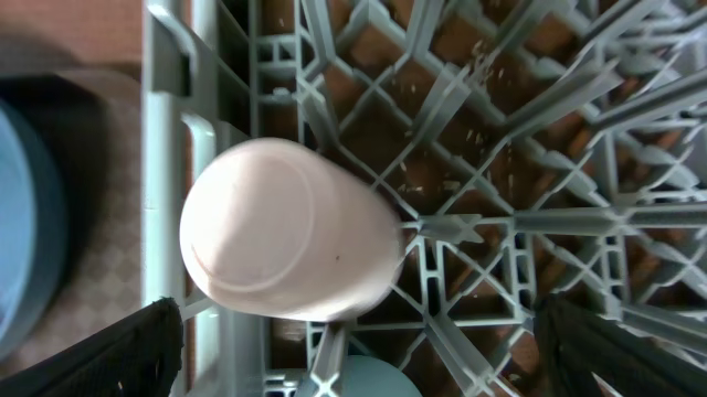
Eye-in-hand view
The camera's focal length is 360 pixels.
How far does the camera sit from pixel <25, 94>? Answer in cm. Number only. 22.8
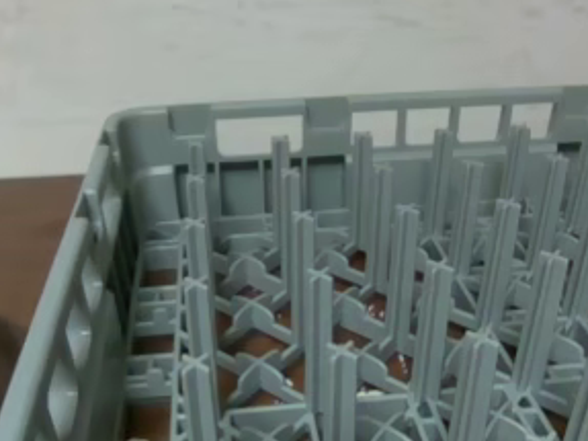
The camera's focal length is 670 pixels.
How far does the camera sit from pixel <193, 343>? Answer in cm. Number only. 28.1
